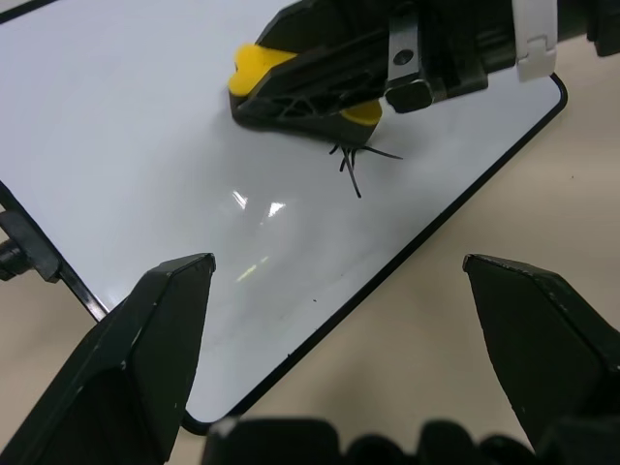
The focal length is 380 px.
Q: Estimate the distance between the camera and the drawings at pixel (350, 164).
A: Depth: 0.185 meters.
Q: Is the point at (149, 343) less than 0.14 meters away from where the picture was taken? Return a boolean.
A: true
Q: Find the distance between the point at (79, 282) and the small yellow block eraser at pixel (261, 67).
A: I get 0.114 meters.
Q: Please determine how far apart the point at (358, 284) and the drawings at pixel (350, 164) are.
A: That's roughly 0.058 meters.
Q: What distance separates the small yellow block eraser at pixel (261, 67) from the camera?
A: Looks like 0.164 meters.
